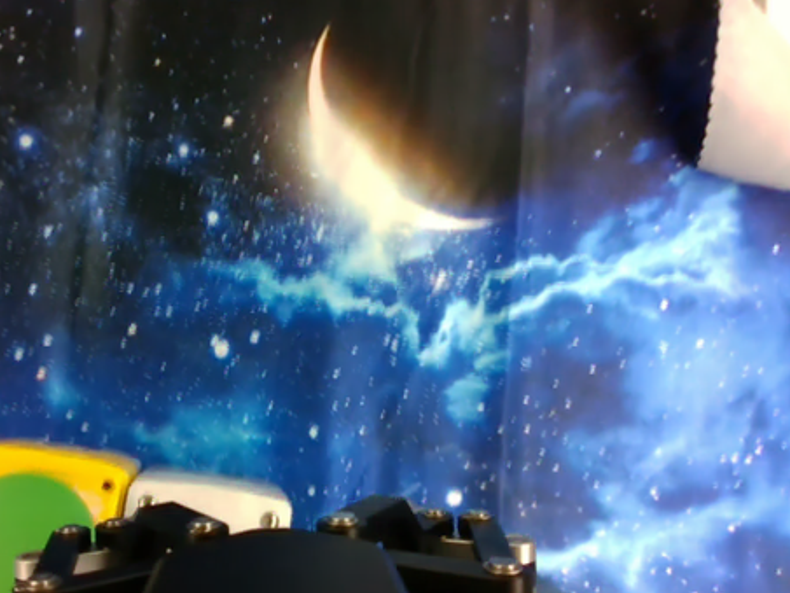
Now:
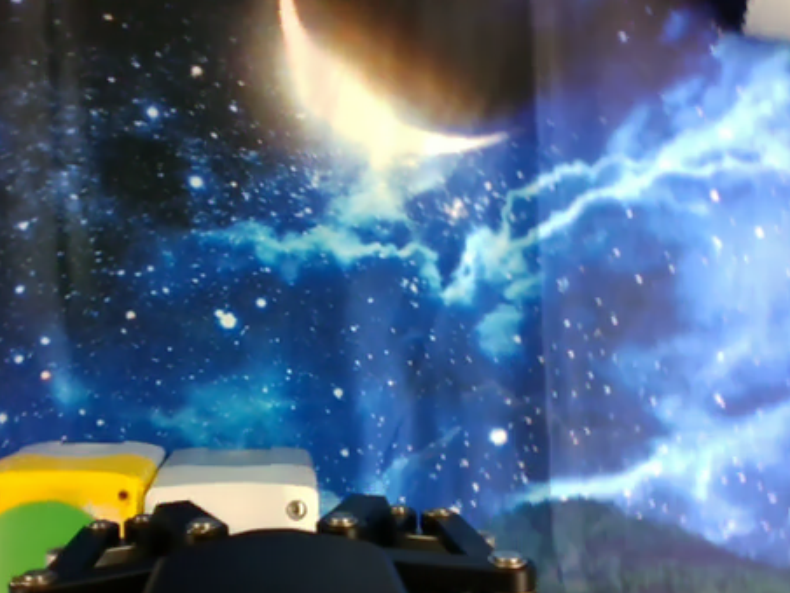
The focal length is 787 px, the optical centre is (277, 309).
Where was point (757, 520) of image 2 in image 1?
out of view
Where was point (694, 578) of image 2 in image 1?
out of view
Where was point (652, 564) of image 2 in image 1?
out of view
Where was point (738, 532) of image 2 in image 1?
out of view
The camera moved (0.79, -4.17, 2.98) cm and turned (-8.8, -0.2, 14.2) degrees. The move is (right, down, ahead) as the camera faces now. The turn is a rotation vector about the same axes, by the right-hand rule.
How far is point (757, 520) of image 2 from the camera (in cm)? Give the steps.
Match in image 1: out of view, so can't triangulate
Depth ≈ 41.0 cm
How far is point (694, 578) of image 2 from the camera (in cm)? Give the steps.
Match in image 1: out of view, so can't triangulate
Depth ≈ 40.8 cm
